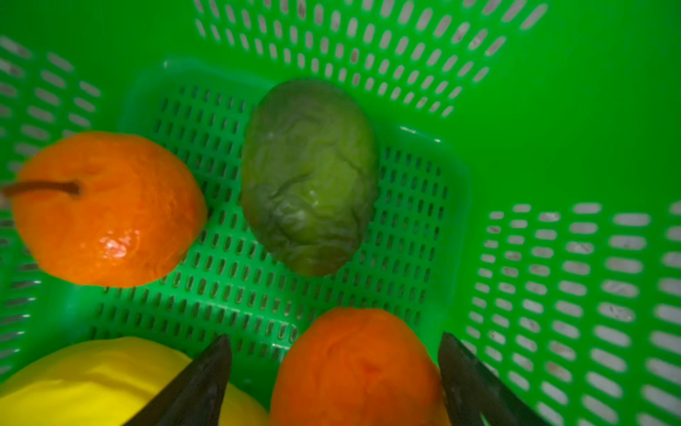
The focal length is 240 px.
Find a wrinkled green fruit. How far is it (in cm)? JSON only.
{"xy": [309, 176], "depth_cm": 7.5}
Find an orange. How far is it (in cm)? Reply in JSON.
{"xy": [360, 371], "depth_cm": 7.6}
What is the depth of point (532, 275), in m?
0.104
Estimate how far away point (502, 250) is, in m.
0.117
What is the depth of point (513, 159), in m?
0.113
